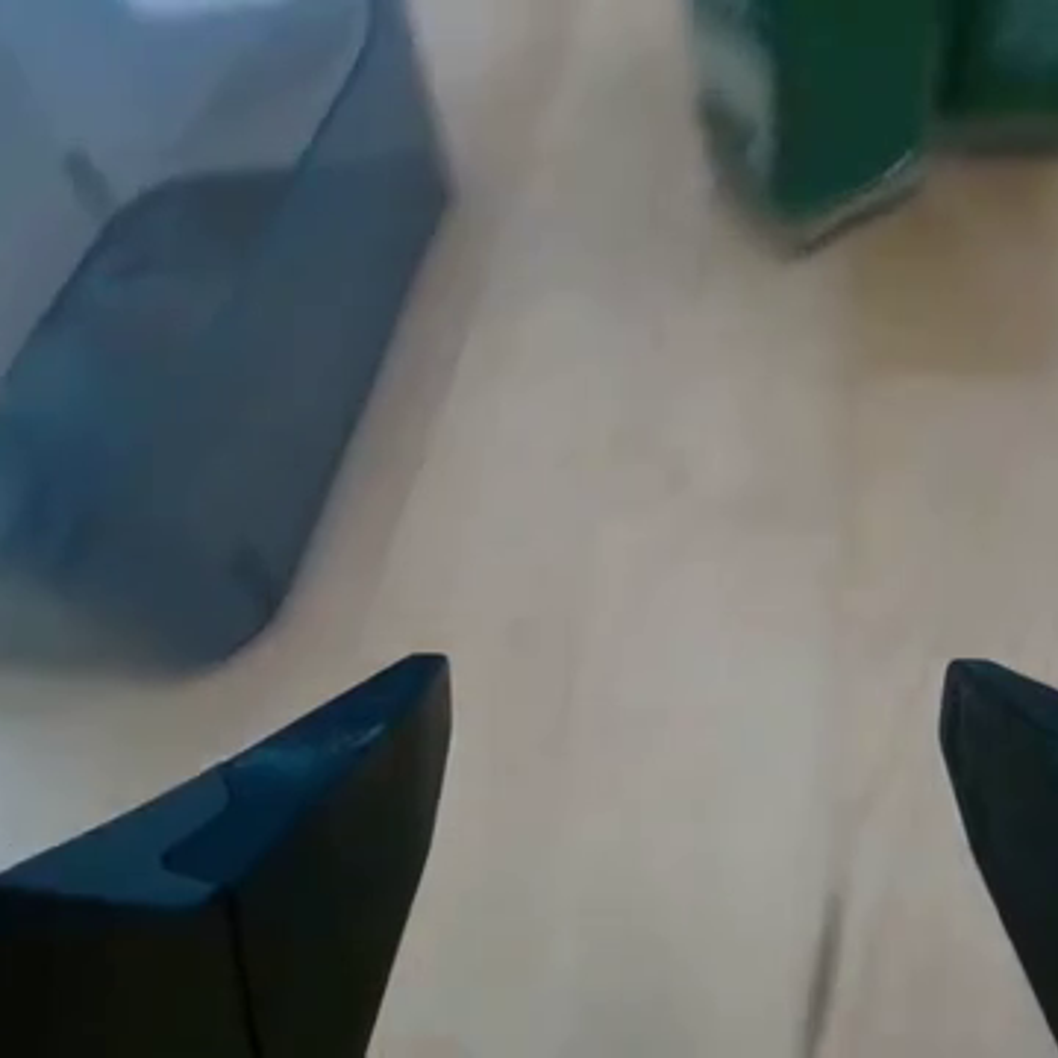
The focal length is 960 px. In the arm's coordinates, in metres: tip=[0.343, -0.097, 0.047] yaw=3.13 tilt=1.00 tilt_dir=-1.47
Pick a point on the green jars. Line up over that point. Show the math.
Green jars: pixel (871, 107)
Spot straight below the gripper: (715, 870)
Gap right in the image ~ 0.053 m
Gap up in the image ~ 0.161 m
Image right, in the arm's axes = (cos(yaw), sin(yaw)) = (cos(3.13), sin(3.13)) = (-1.000, 0.012)
Image up, in the arm's axes = (-sin(yaw), cos(yaw)) = (-0.012, -1.000)
Move = gap right * image right + gap up * image up = 0.053 * (-1.000, 0.012) + 0.161 * (-0.012, -1.000) = (-0.055, -0.160) m
New position = tip + move = (0.343, -0.097) + (-0.055, -0.160) = (0.288, -0.257) m
Distance to move = sqrt((-0.055)**2 + (-0.160)**2) = 0.169 m
Already lined up (within 0.02 m)? 0.169 >= 0.02, so no
